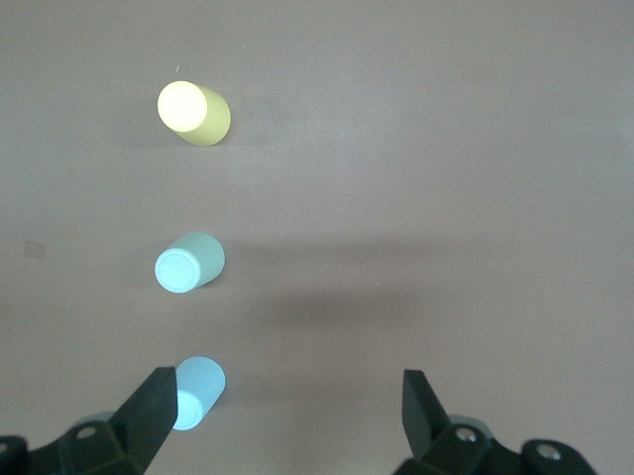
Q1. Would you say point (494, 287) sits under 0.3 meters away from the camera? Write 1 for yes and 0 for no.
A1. 0

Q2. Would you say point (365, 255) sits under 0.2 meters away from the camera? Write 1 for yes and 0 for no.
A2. 0

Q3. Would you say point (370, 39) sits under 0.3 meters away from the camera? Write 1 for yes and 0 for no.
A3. 0

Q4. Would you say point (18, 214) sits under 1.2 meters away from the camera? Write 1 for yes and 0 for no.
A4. 1

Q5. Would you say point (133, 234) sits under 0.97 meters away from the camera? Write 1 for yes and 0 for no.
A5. 1

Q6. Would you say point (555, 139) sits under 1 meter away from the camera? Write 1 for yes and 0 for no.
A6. 1

